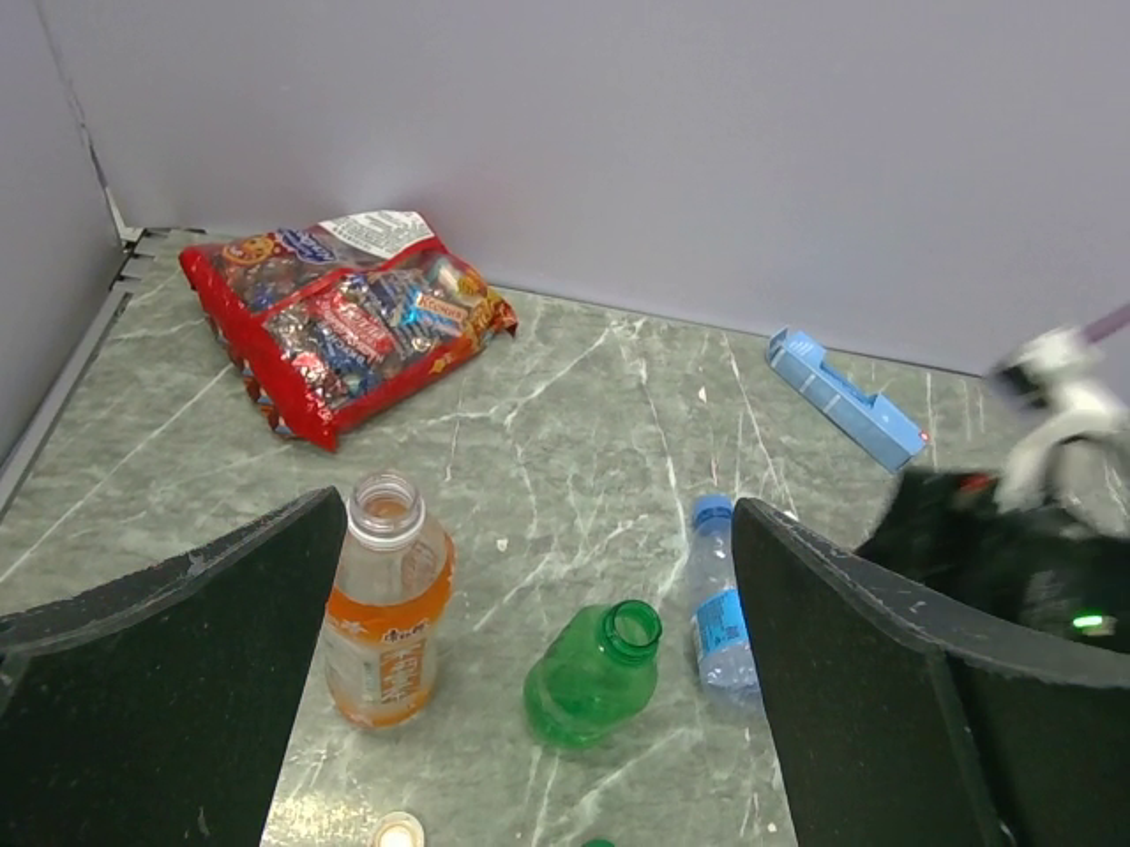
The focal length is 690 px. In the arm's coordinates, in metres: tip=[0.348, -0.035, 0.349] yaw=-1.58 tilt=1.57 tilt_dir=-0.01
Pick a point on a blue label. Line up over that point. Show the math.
Blue label: pixel (719, 622)
Where the gripper would land: (413, 809)
Error right in the picture ≈ 0.179 m
Error up in the picture ≈ 0.110 m
Picture right, in the arm's axes = (cos(yaw), sin(yaw)) = (cos(-1.58), sin(-1.58)) = (-0.009, -1.000)
Picture up, in the arm's axes = (-sin(yaw), cos(yaw)) = (1.000, -0.009)
Move = error right × picture right + error up × picture up = 0.179 × (-0.009, -1.000) + 0.110 × (1.000, -0.009) = (0.108, -0.180) m
New position = tip + move = (0.348, -0.035) + (0.108, -0.180) = (0.456, -0.215) m
Distance to move = √(0.108² + (-0.180)²) = 0.210 m
Lined up before moving (within 0.02 m)? 0.210 ≥ 0.02, so no
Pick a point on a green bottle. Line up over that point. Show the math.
Green bottle: pixel (594, 680)
Where the gripper would land: (413, 809)
Error right in the picture ≈ 0.075 m
Error up in the picture ≈ 0.041 m
Picture right, in the arm's axes = (cos(yaw), sin(yaw)) = (cos(-1.58), sin(-1.58)) = (-0.009, -1.000)
Picture up, in the arm's axes = (-sin(yaw), cos(yaw)) = (1.000, -0.009)
Move = error right × picture right + error up × picture up = 0.075 × (-0.009, -1.000) + 0.041 × (1.000, -0.009) = (0.040, -0.075) m
New position = tip + move = (0.348, -0.035) + (0.040, -0.075) = (0.388, -0.110) m
Distance to move = √(0.040² + (-0.075)²) = 0.085 m
Lined up before moving (within 0.02 m)? 0.085 ≥ 0.02, so no
